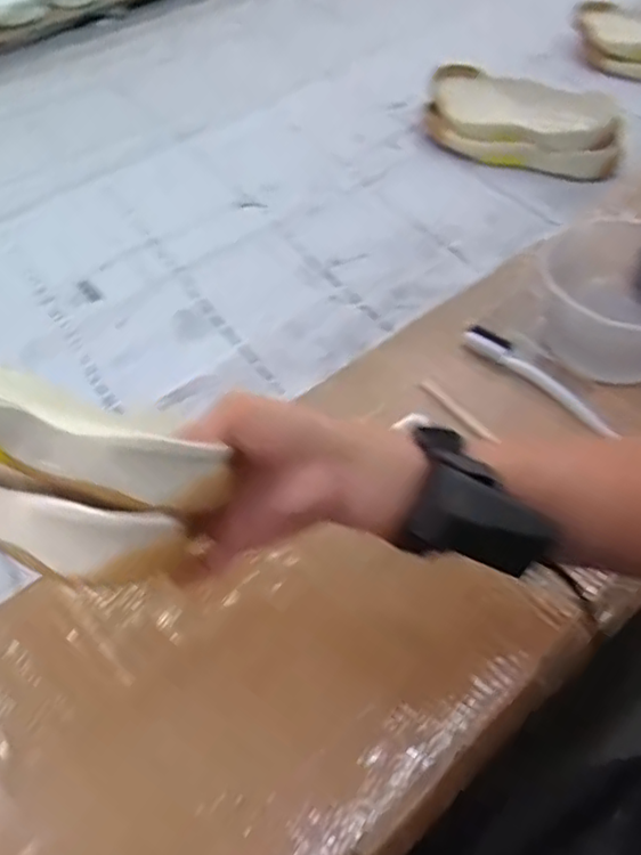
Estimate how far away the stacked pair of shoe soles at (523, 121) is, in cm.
83.7
